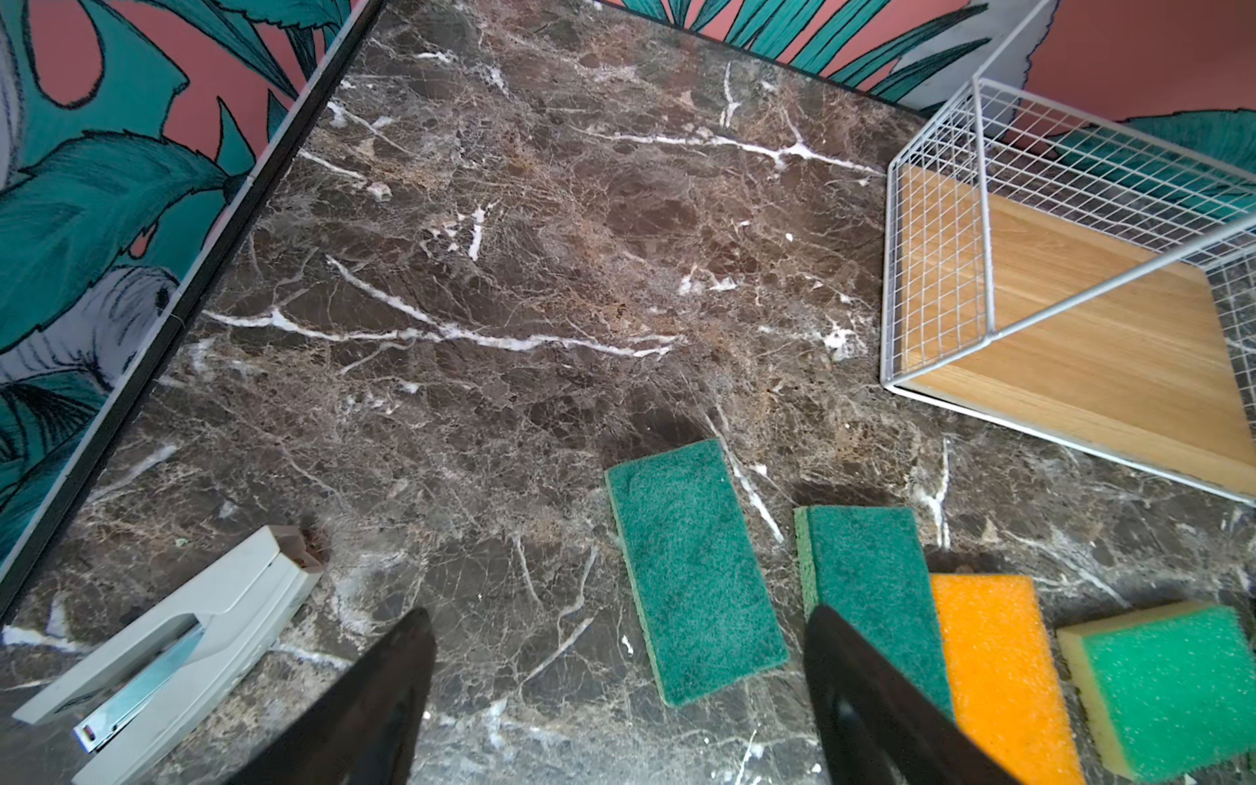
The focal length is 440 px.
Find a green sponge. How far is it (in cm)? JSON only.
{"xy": [700, 593], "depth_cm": 23.8}
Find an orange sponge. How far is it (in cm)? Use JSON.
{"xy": [996, 647], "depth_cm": 25.2}
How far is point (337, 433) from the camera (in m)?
0.25
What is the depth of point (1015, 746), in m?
0.24
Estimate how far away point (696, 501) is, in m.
0.25
